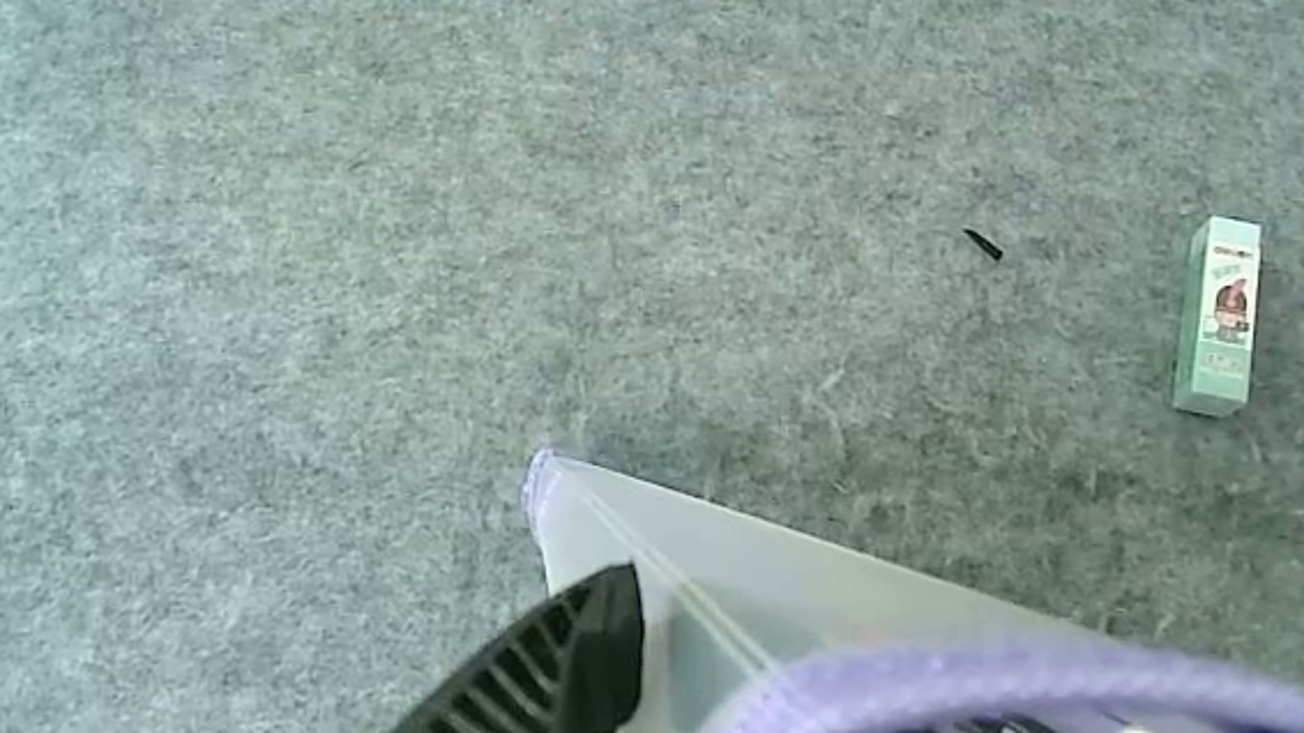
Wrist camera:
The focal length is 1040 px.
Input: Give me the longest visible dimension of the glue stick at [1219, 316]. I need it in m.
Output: 0.053 metres or so.
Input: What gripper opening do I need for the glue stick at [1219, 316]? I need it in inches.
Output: Probably around 0.7 inches.
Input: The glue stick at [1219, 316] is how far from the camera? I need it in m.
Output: Somewhere near 0.279 metres.
